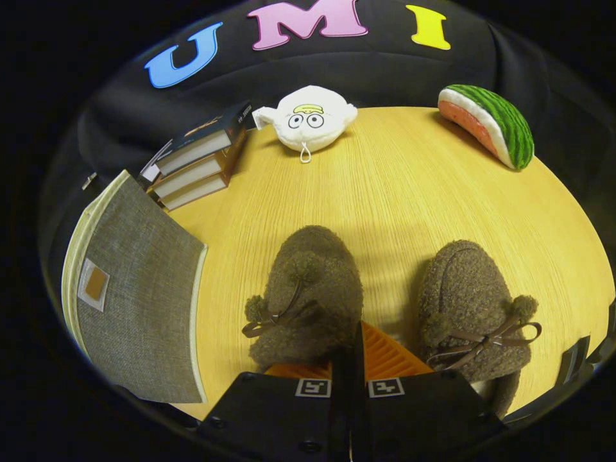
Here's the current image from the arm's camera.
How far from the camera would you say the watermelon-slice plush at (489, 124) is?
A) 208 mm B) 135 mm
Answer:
A
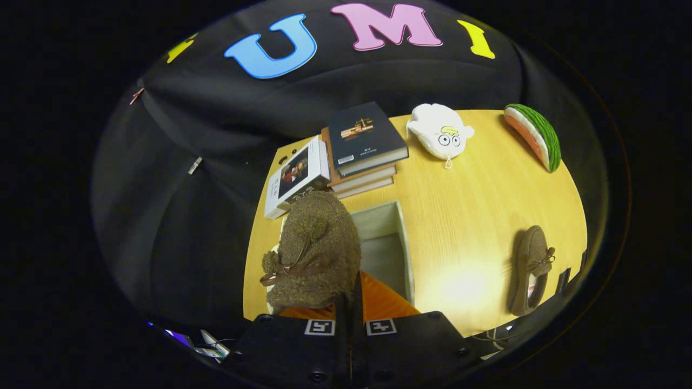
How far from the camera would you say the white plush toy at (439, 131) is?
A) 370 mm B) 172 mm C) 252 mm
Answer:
A
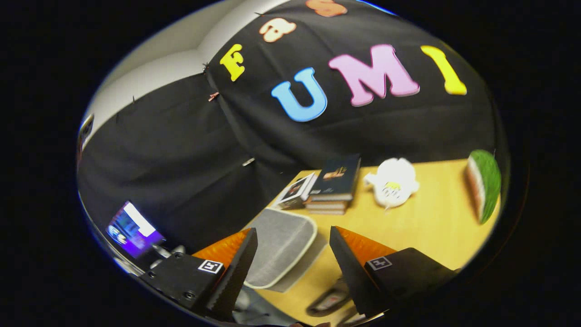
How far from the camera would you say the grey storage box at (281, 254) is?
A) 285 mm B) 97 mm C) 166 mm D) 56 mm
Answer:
A
